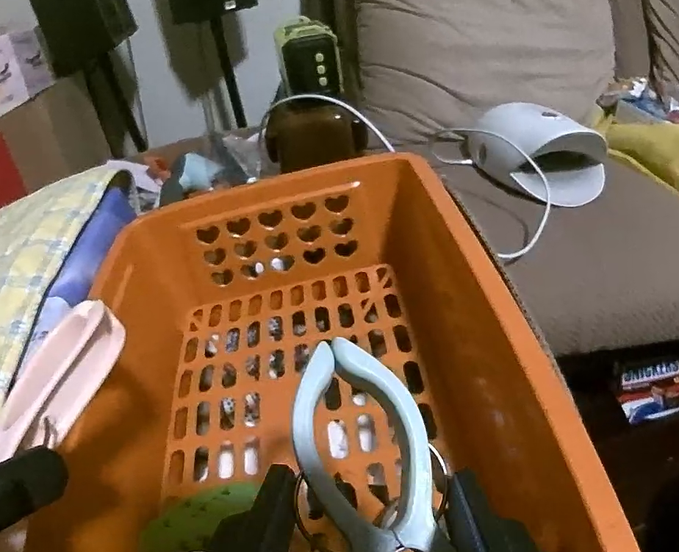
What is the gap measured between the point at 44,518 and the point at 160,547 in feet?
0.195

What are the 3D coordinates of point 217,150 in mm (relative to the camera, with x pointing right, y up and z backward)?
(-211, 223, -749)

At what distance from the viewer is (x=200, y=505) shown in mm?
190

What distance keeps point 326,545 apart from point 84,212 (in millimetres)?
308

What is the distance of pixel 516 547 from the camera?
0.076 meters

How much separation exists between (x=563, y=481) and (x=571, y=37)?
88.5 centimetres

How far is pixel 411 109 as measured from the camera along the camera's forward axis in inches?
28.72

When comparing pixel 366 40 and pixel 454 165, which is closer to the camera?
pixel 454 165

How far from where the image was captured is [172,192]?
2.282 ft

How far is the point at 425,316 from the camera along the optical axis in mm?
287

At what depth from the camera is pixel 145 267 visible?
0.325m

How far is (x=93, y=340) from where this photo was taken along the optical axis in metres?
0.155

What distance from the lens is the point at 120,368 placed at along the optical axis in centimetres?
25.2

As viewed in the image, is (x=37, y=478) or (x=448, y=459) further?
(x=448, y=459)

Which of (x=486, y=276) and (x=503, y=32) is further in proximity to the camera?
(x=503, y=32)

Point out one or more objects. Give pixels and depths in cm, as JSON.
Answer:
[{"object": "pale blue clothes peg", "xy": [364, 446], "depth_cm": 23.5}, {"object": "brown sofa", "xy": [566, 93], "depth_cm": 71.9}]

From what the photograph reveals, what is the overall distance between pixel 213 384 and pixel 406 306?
0.142 metres

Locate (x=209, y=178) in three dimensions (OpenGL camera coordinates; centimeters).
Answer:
(-20.8, 16.1, -69.6)
